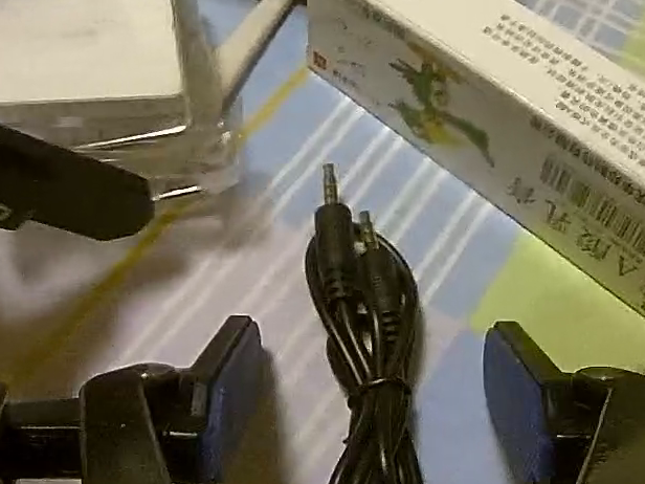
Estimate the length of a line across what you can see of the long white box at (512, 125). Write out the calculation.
Actual size ≈ 4.5 cm
Opposite edges: (467, 186), (577, 38)
Size in the image = sqrt((577 - 467)^2 + (186 - 38)^2) = 184 px
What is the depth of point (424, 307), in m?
0.175
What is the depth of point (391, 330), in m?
0.155
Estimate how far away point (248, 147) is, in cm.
20.0
